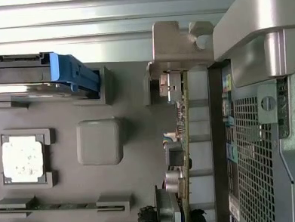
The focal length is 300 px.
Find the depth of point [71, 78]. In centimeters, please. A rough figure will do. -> 19 cm.
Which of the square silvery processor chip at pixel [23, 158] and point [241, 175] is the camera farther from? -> The square silvery processor chip at pixel [23, 158].
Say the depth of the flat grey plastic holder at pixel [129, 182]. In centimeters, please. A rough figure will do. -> 33 cm.
